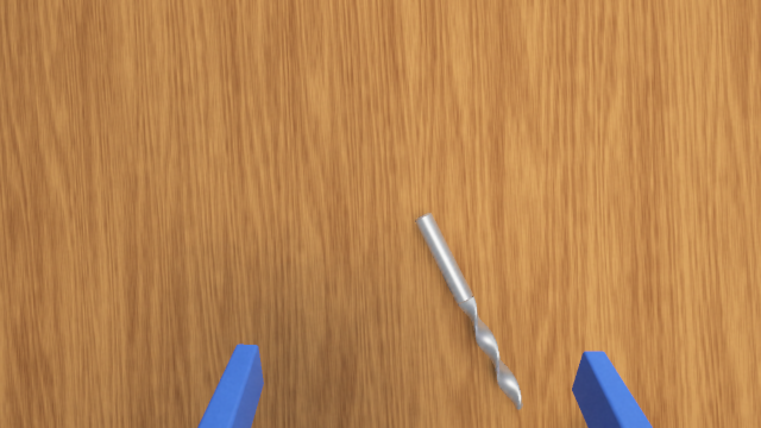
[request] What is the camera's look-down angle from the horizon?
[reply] 83 deg.
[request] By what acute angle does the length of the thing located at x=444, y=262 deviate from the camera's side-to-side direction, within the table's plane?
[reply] 63 deg.
